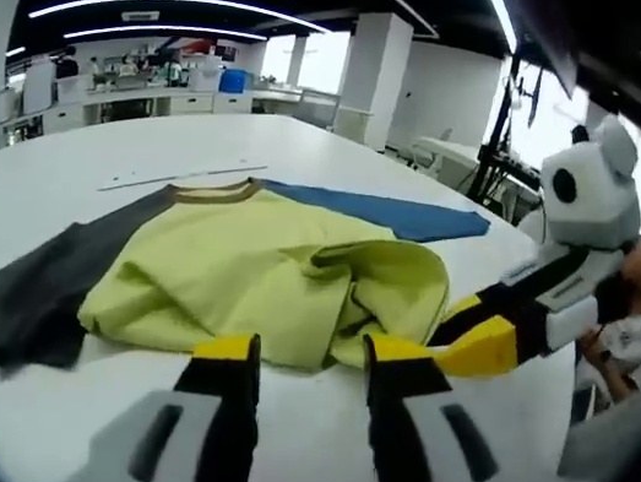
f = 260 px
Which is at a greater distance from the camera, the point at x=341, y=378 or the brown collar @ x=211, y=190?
brown collar @ x=211, y=190
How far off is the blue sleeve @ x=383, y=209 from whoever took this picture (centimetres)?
39.6
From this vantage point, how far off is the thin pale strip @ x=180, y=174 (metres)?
0.352
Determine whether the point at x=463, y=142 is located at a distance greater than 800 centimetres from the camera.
Nope
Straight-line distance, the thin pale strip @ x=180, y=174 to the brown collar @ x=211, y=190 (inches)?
3.3
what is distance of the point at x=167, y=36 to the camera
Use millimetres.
3976
